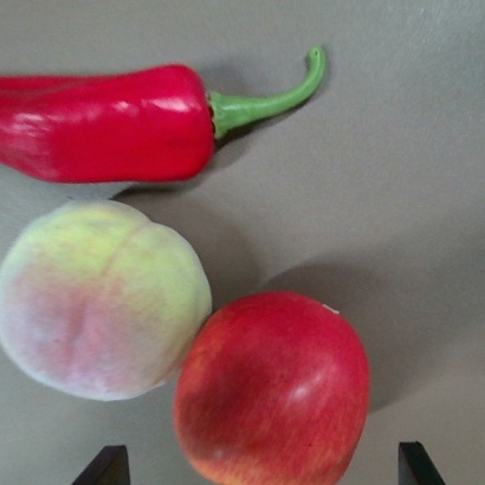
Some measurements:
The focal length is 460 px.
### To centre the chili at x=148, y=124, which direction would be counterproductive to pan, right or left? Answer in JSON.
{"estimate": "right"}

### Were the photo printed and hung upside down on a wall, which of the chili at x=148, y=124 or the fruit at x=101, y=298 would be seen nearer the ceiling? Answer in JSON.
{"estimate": "the fruit"}

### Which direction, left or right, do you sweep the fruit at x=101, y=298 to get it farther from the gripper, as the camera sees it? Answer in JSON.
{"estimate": "left"}

